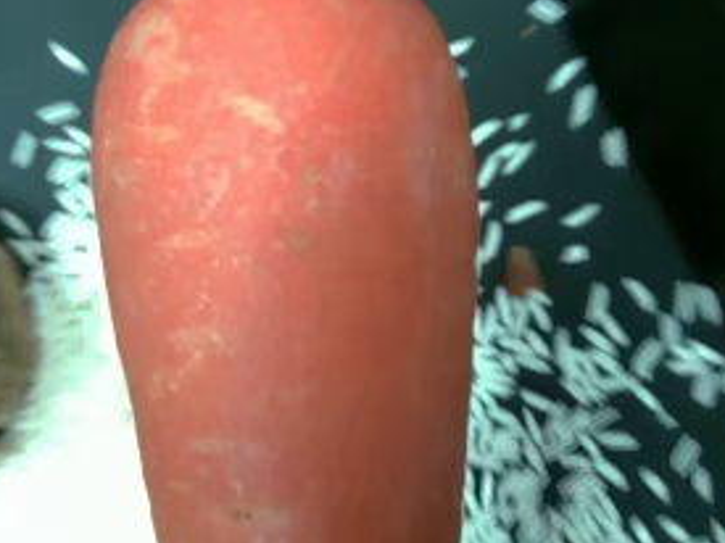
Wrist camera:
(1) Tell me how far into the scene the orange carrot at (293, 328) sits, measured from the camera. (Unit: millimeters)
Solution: 63 millimetres
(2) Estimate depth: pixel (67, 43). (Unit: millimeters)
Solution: 149 millimetres
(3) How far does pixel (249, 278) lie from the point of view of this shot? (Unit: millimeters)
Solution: 62 millimetres
